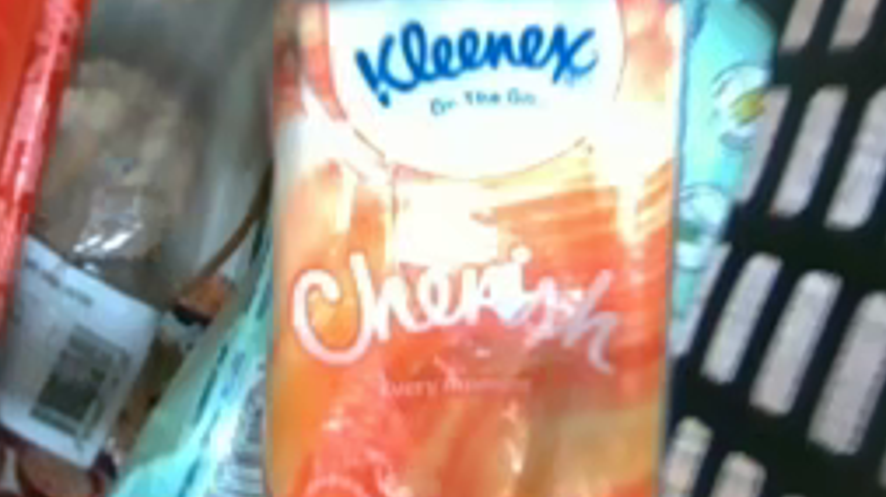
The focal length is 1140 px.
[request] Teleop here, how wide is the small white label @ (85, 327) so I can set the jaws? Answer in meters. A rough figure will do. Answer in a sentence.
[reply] The breadth of the small white label @ (85, 327) is about 0.03 m.
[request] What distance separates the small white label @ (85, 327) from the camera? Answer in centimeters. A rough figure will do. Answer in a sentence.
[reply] The camera sees the small white label @ (85, 327) at a depth of 25 cm.
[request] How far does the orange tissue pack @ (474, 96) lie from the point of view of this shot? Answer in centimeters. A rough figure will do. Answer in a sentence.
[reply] Seen from the camera, the orange tissue pack @ (474, 96) lies at a depth of 14 cm.
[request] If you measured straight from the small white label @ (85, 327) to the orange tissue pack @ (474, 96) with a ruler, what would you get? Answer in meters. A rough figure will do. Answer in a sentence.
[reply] The Euclidean distance from the small white label @ (85, 327) to the orange tissue pack @ (474, 96) measures 0.14 m.
